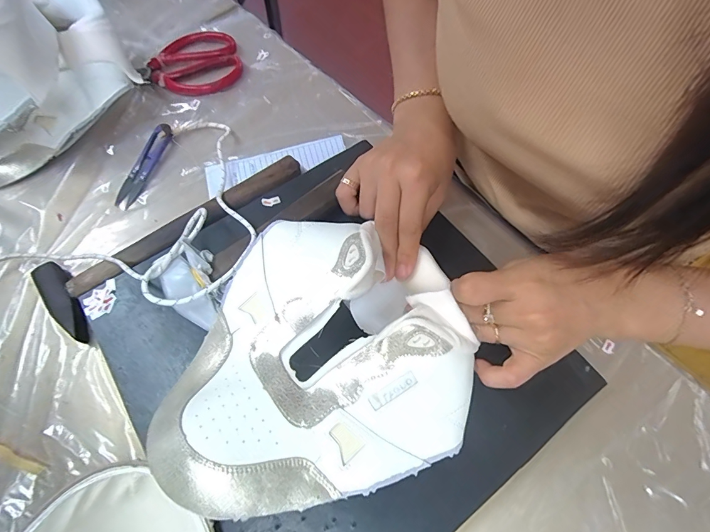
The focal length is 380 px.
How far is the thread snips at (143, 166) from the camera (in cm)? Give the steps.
Edge pixels: (169, 125), (120, 209)
True size ≈ 10.2 cm
Size in the image = √((169 − 120)² + (209 − 125)²) = 97 px
Depth = focal length × true size / size in the image = 380 × 10.2 / 97 = 40.0 cm
